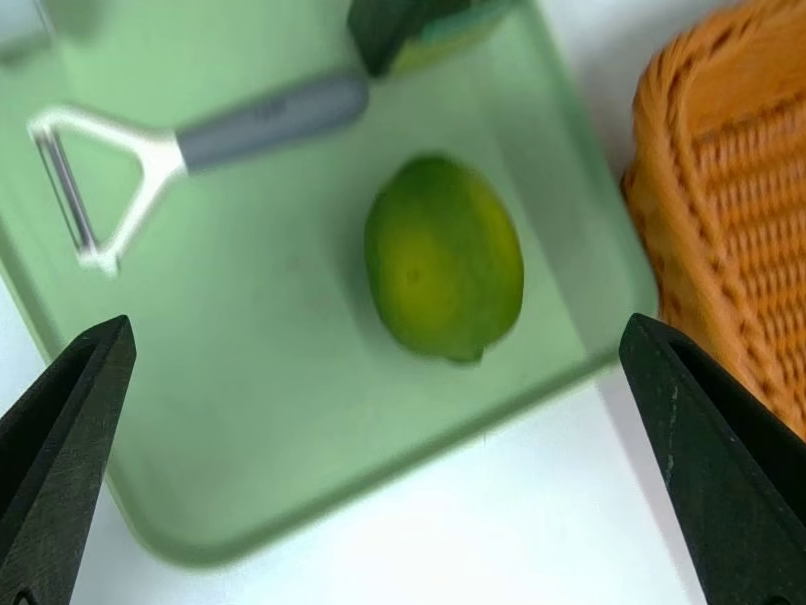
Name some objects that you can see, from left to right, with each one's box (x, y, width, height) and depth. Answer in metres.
- gray vegetable peeler: [28, 71, 340, 205], 0.279 m
- green lime: [365, 156, 159, 207], 0.244 m

